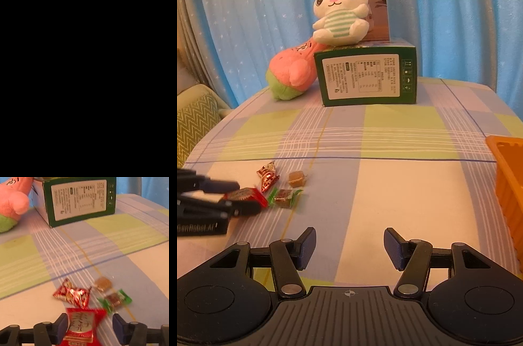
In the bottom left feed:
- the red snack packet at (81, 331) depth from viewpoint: 0.138 m
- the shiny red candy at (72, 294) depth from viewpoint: 0.205 m
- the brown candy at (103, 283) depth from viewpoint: 0.222 m
